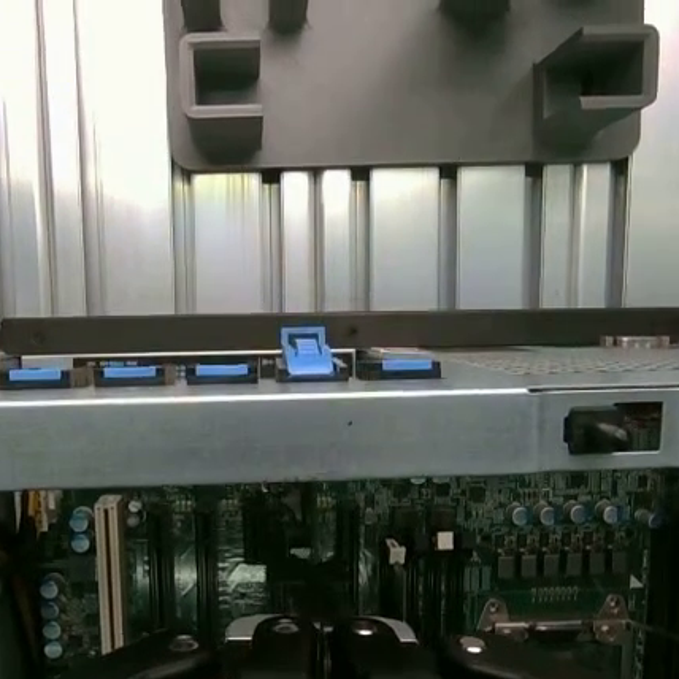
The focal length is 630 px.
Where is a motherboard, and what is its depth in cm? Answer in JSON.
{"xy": [535, 559], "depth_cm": 27.4}
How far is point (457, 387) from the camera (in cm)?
12.2
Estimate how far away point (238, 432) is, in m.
0.12
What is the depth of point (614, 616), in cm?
28.5
